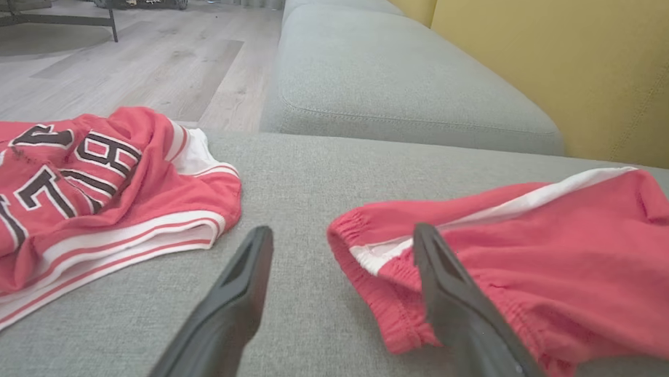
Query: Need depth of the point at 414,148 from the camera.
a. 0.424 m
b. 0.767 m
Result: a
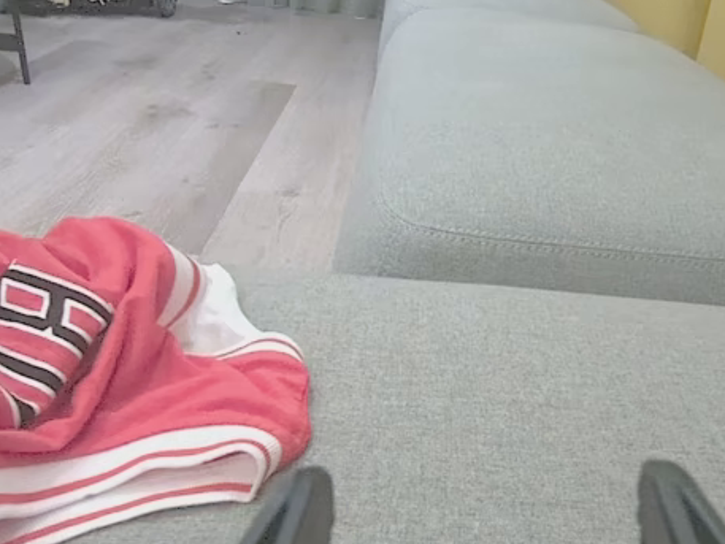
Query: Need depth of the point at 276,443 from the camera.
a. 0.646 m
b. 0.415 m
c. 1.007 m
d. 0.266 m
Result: d
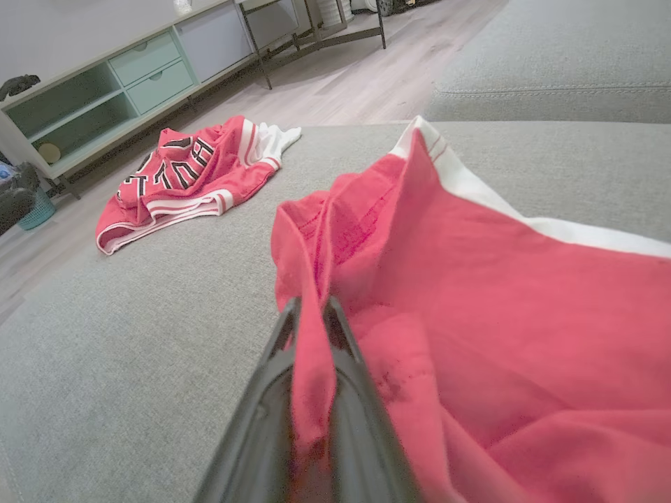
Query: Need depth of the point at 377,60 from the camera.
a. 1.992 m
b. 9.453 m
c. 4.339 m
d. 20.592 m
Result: a
